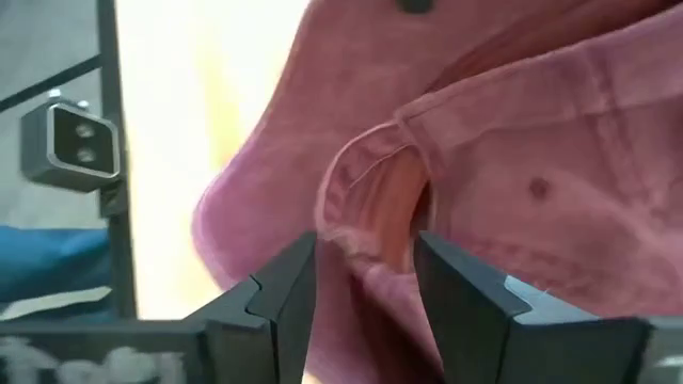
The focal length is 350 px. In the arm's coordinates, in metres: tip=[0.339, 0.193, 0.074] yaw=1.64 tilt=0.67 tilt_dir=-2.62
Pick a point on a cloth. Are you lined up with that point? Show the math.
Cloth: pixel (376, 53)
Spot straight below the gripper: (411, 261)
Gap right in the image ≈ -0.004 m
Gap up in the image ≈ 0.095 m
Image right, in the arm's axes = (cos(yaw), sin(yaw)) = (cos(1.64), sin(1.64)) = (-0.069, 0.998)
Image up, in the arm's axes = (-sin(yaw), cos(yaw)) = (-0.998, -0.069)
Move = gap right × image right + gap up × image up = -0.004 × (-0.069, 0.998) + 0.095 × (-0.998, -0.069) = (-0.095, -0.011) m
Target = tip + move = (0.339, 0.193) + (-0.095, -0.011) = (0.244, 0.182) m
Length of the move = √((-0.095)² + (-0.011)²) = 0.096 m
Lined up (within 0.02 m)? 0.096 ≥ 0.02, so no
